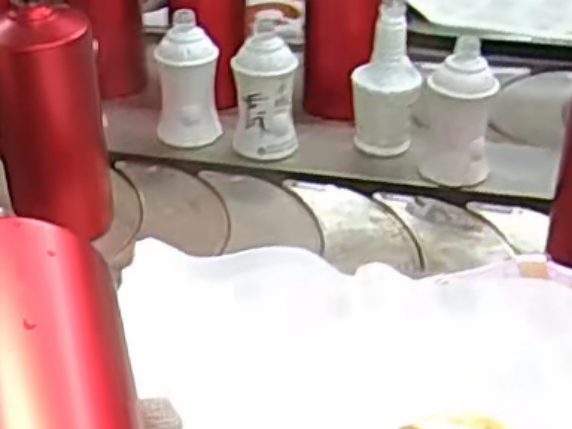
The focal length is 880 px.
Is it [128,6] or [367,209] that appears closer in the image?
[367,209]

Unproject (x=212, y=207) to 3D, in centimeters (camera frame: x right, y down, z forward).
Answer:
(-6.3, -0.6, 75.3)

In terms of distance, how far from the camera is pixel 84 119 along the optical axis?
2.159 ft

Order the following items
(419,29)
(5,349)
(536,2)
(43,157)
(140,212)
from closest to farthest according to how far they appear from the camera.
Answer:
(5,349), (43,157), (140,212), (419,29), (536,2)

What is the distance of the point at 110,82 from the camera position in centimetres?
95.2

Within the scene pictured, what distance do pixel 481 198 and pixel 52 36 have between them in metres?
0.377

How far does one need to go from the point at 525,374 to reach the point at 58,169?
36.5cm

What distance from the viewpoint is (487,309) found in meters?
0.582

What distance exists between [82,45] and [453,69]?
30.4 cm

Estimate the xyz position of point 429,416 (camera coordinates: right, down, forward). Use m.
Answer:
(0.082, 0.116, 0.514)

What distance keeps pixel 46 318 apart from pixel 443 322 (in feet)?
1.168

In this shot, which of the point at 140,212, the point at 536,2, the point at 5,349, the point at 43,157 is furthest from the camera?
the point at 536,2

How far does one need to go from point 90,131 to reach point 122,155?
14.1 centimetres

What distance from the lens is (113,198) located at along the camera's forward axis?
2.458 feet

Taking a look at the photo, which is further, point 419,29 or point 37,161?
point 419,29

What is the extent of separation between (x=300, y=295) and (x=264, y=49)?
27.2 centimetres

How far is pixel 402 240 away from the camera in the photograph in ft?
2.350

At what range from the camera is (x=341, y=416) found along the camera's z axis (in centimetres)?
51.6

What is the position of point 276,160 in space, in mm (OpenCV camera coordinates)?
(-9, -49, 799)

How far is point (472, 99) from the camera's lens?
74.0 centimetres

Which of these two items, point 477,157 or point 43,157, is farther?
point 477,157

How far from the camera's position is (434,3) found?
1.112 m

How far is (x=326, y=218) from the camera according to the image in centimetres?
73.8
